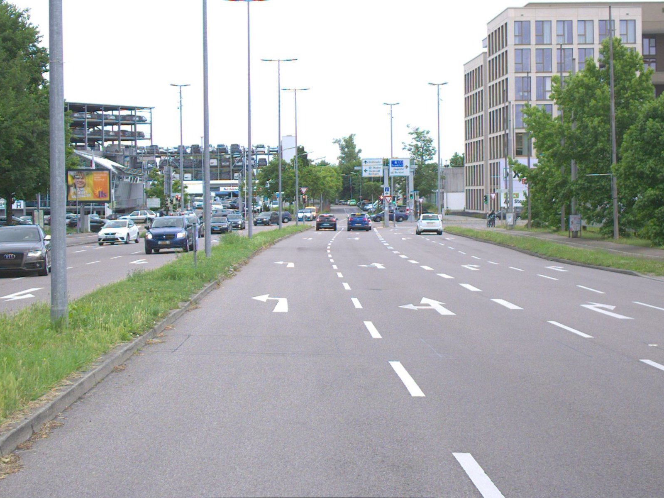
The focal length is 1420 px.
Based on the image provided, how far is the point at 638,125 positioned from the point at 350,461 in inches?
2606

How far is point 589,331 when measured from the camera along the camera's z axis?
20.4 metres

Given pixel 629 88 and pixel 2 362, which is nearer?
pixel 2 362

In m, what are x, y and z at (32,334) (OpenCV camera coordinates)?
(-3.19, 0.90, 15.10)

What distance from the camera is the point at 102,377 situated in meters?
12.8

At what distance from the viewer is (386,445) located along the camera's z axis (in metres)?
9.91

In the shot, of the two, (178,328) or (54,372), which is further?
(178,328)

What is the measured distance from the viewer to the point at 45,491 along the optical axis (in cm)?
793

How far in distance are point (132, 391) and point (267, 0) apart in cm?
5953

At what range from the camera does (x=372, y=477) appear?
8.66 m

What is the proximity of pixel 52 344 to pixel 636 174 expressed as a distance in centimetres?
4920

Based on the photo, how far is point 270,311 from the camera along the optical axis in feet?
76.4

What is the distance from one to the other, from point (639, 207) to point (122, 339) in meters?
61.2

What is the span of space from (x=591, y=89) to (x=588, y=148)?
3981 mm

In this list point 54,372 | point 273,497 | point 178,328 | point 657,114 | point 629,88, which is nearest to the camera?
point 273,497

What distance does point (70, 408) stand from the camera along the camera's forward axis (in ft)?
36.3

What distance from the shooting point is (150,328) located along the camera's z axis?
17071 mm

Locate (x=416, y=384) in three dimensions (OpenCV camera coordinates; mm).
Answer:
(791, 1274, 13429)

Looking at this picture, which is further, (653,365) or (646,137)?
(646,137)

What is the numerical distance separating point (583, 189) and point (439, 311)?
5112 centimetres

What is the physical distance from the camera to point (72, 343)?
48.3 ft

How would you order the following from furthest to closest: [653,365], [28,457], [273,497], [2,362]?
[653,365] → [2,362] → [28,457] → [273,497]

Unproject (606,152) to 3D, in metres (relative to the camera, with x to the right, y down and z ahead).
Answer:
(13.93, -4.87, 72.40)
